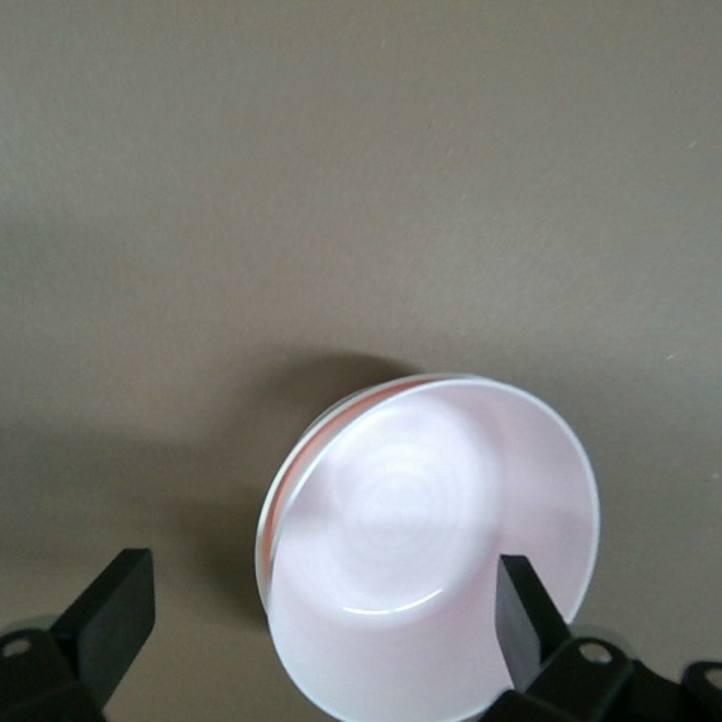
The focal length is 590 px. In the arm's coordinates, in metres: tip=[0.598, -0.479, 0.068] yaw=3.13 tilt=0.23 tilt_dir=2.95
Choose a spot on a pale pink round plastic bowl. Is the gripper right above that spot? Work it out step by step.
Pale pink round plastic bowl: at (433, 474)
Going straight down, the gripper lands at: (302, 518)
Offset right in the image: about 0.051 m
Offset up in the image: about 0.013 m
Image right, in the arm's axes = (cos(yaw), sin(yaw)) = (cos(3.13), sin(3.13)) = (-1.000, 0.012)
Image up, in the arm's axes = (-sin(yaw), cos(yaw)) = (-0.012, -1.000)
Move = offset right * image right + offset up * image up = 0.051 * (-1.000, 0.012) + 0.013 * (-0.012, -1.000) = (-0.051, -0.012) m
Target = tip + move = (0.598, -0.479) + (-0.051, -0.012) = (0.547, -0.491) m
Distance to move = sqrt((-0.051)^2 + (-0.012)^2) = 0.052 m
Lined up (within 0.02 m)? 0.052 >= 0.02, so no
